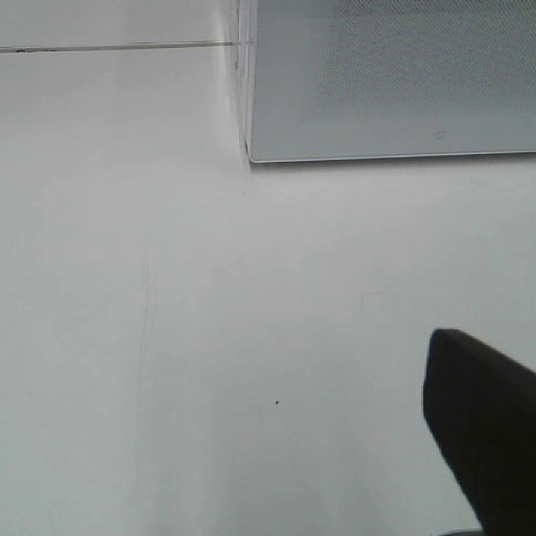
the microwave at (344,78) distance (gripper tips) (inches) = 16
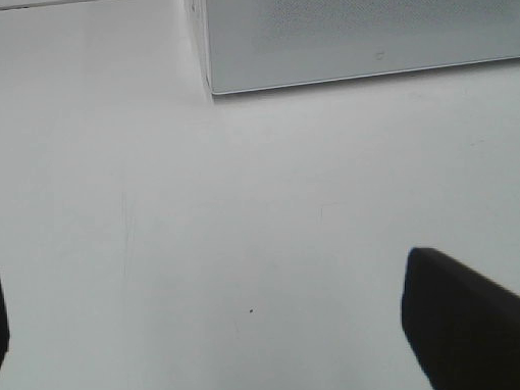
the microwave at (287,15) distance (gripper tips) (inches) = 16
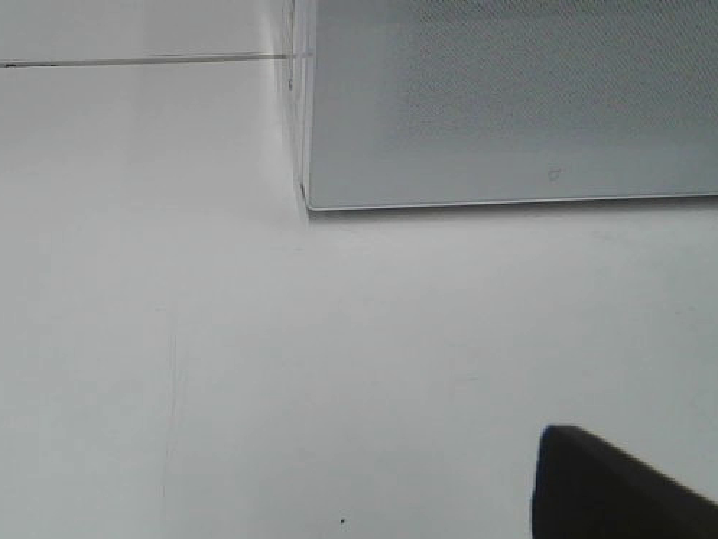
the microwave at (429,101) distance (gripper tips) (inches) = 16
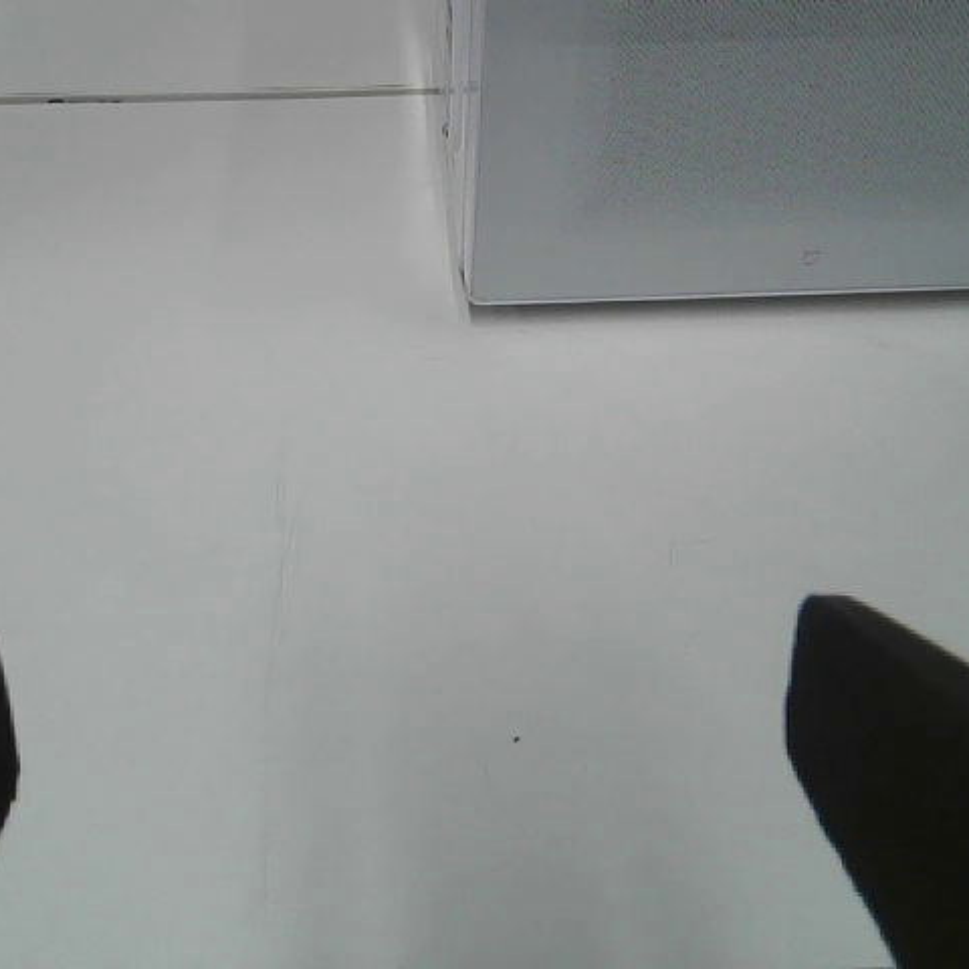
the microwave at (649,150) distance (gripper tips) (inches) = 16
